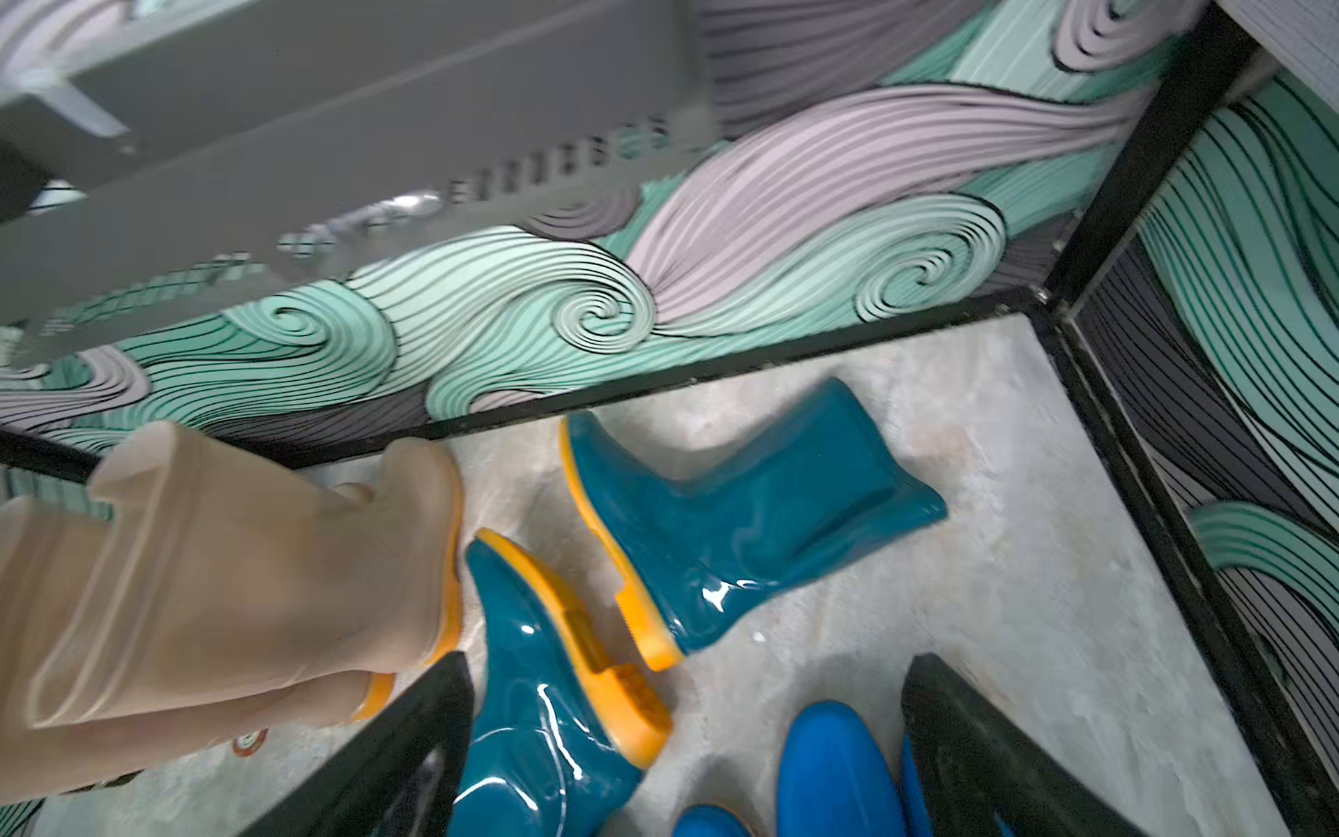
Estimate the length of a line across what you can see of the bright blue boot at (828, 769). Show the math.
Real size ≈ 7.5 cm
Endpoints: (780, 769), (888, 769)
Size in pixels = 888 − 780 = 108 px
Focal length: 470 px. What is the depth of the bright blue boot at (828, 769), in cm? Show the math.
Distance from the camera = focal length × real size / size in pixels = 470 × 7.5 / 108 = 32.6 cm
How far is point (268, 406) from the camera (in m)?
0.583
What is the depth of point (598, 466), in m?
0.435
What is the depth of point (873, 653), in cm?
39.2
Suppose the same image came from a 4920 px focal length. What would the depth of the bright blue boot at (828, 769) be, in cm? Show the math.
Distance from the camera = focal length × real size / size in pixels = 4920 × 7.5 / 108 = 341.7 cm
